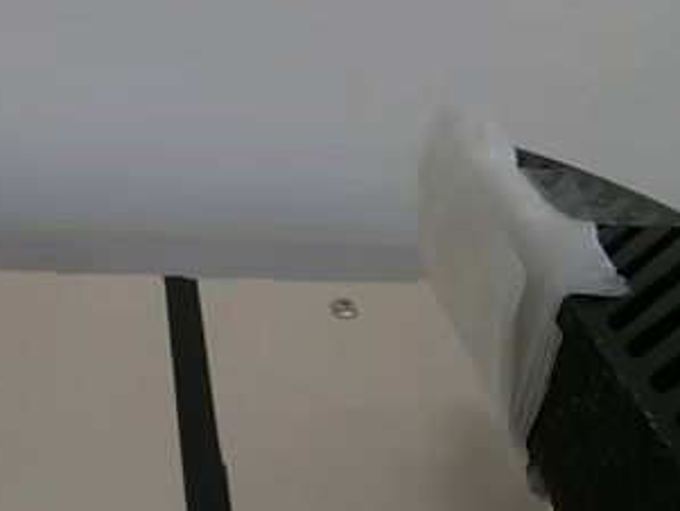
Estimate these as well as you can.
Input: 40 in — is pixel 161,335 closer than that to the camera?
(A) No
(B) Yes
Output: (B) Yes
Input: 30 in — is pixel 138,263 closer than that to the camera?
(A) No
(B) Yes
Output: (B) Yes
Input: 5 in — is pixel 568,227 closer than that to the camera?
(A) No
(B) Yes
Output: (B) Yes
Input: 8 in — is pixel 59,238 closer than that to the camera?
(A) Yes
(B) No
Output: (B) No
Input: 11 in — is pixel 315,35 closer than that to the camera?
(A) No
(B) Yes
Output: (A) No
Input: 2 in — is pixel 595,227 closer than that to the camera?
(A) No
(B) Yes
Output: (A) No
